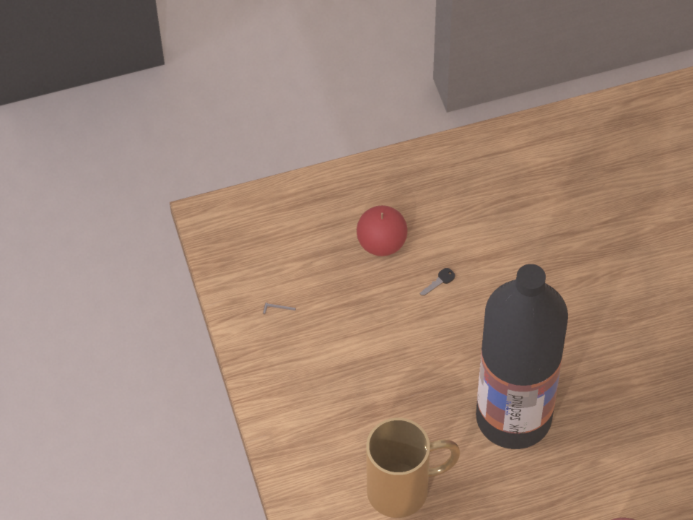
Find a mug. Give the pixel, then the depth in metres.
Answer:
(402, 456), 2.389 metres

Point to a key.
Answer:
(439, 280)

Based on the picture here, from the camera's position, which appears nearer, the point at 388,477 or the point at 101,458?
the point at 388,477

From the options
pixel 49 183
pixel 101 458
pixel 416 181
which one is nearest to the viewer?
pixel 416 181

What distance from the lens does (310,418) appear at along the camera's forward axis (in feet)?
8.010

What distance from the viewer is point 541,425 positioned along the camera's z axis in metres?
2.386

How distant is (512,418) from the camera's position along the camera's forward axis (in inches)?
92.65

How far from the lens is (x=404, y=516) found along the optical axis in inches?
93.50

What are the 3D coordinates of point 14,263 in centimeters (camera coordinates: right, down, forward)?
(-57.0, 0.7, 365.2)

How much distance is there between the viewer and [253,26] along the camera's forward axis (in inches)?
154.00

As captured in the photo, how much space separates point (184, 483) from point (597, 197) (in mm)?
1105

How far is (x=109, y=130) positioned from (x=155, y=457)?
65.7 centimetres

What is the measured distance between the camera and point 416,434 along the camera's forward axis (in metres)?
2.328

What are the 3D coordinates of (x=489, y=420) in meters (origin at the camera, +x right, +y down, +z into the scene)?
(0.160, 0.181, 2.387)

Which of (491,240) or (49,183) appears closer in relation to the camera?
(491,240)

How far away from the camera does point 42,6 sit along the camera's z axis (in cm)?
362.6

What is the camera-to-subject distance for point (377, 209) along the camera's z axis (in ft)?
8.285

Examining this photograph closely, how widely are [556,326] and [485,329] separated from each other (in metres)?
0.079

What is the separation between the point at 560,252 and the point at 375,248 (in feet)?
0.742
